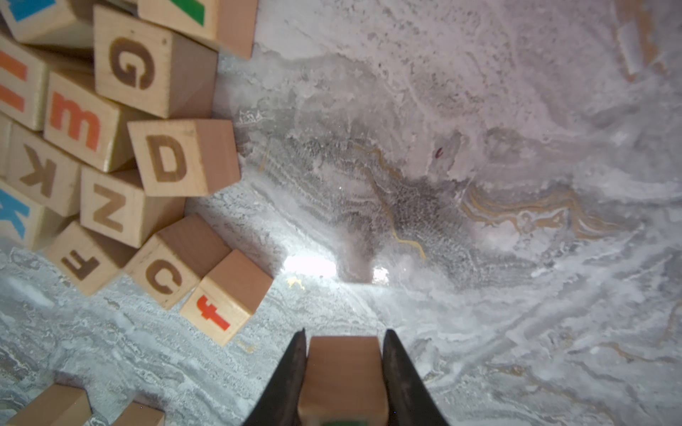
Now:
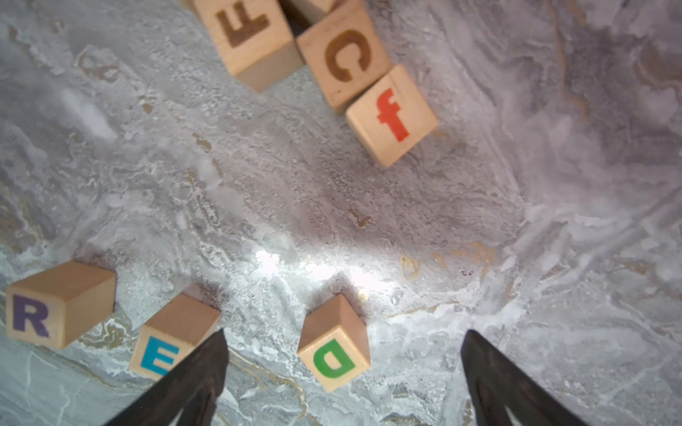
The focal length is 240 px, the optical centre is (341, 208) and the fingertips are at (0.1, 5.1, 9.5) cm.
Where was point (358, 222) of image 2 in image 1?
[247, 349]
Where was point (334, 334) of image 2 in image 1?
out of view
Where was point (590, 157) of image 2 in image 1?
[438, 286]
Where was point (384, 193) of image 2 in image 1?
[260, 327]
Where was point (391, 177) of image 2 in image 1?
[263, 315]
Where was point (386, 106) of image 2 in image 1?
[205, 307]
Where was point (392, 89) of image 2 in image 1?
[205, 296]
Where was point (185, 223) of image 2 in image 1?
[120, 356]
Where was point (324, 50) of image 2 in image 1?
[145, 275]
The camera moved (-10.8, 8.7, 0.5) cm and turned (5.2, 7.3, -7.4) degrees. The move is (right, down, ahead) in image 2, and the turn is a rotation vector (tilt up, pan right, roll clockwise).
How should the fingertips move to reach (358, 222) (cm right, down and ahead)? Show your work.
Same point in image 1: (247, 349)
Lens distortion: small
Without the rotation = (247, 349) rotated by (-5.2, -7.3, 7.4) degrees = (181, 374)
Shift in x = 181 − 358 = -177 px
Pixels from centre = 181 − 341 = -160 px
Depth = (focal length × move right − pixels from centre × move ahead) / shift = (240 × (-10.8) − (-160) × 0.5) / (-177) = (-2592 − (-80)) / (-177) = -2512 / (-177) = 14.2 cm
Right of the camera = (x − centre x) × depth / focal length = (358 − 341) × 14.2 / 240 = 1.0 cm
Down from the camera = (y − centre y) × depth / focal length = (222 − 208) × 14.2 / 240 = 0.8 cm
Offset = (right, down, depth) − fingertips = (1.0, 0.8, 14.2) − (0.1, 5.1, 9.5) = (0.9, -4.3, 4.7) cm
Is that point where the fingertips would close? no
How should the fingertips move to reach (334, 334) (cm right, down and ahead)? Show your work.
Same point in image 1: out of view, so can't triangulate
Depth by eye ≈ 12.6 cm
Right of the camera ≈ -0.4 cm
Down from the camera ≈ 6.2 cm
Offset = (right, down, depth) − fingertips = (-0.4, 6.2, 12.6) − (0.1, 5.1, 9.5) = (-0.5, 1.1, 3.1) cm
Is that point where the fingertips would close? no
